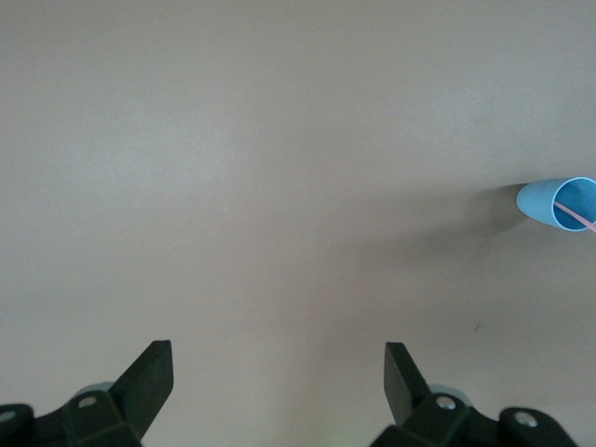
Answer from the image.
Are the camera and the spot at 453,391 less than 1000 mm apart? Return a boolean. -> True
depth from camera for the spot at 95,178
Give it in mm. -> 591 mm.
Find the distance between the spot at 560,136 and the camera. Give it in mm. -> 595 mm.
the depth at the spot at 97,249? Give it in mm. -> 608 mm.
